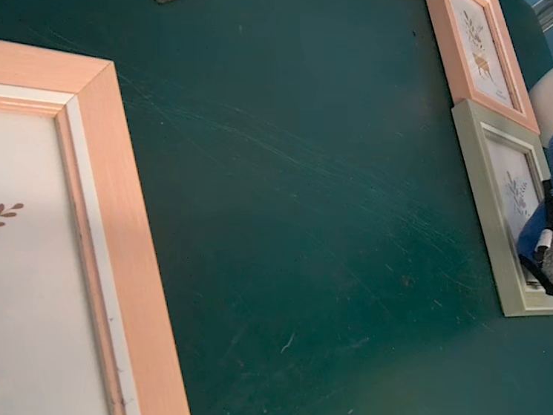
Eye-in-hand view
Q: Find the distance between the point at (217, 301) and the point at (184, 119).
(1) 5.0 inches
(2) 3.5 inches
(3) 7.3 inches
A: (2) 3.5 inches
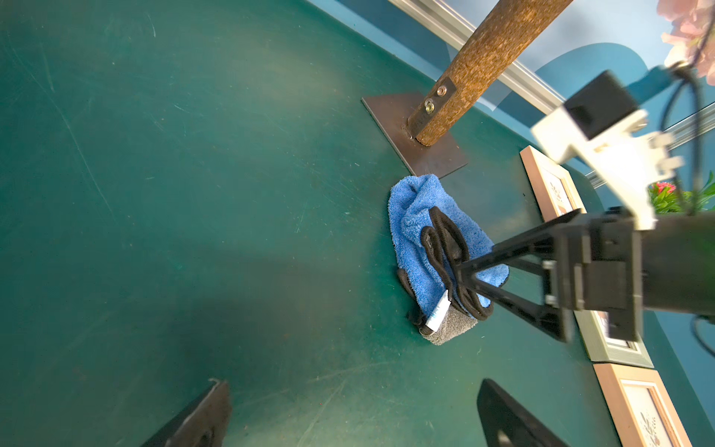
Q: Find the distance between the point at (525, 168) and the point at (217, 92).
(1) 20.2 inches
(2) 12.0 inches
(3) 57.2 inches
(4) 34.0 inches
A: (1) 20.2 inches
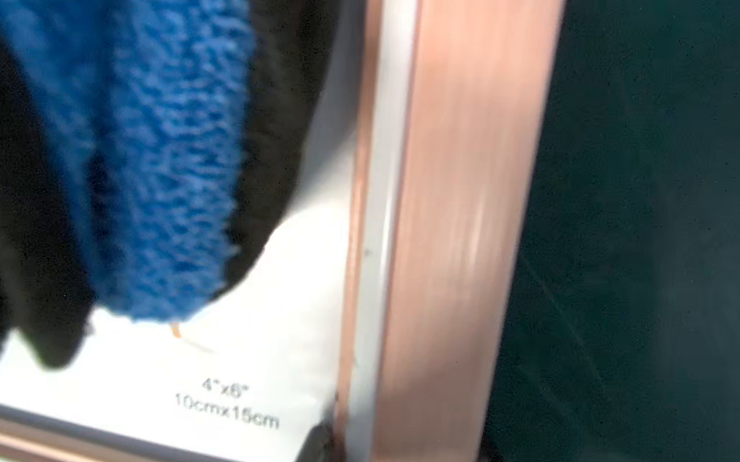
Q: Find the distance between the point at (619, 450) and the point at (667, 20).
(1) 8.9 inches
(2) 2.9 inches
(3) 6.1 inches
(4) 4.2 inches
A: (2) 2.9 inches
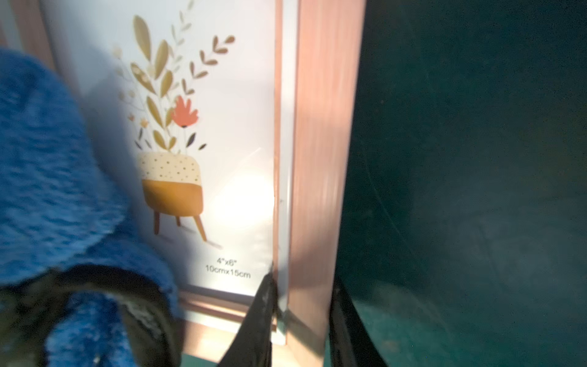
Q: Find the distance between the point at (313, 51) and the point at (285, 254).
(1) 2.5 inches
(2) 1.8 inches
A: (1) 2.5 inches
